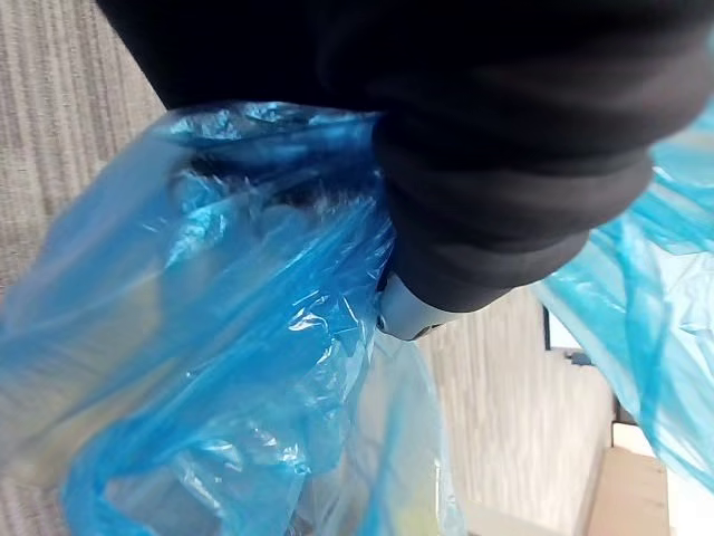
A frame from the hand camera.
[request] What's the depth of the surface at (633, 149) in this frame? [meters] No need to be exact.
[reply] 0.06
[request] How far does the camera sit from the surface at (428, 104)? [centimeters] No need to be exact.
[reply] 7
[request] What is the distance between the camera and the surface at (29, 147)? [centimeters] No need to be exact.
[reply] 46
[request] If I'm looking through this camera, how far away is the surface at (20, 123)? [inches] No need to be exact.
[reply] 18
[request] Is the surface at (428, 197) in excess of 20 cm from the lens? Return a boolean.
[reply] False
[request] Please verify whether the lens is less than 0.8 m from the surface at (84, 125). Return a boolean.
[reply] True
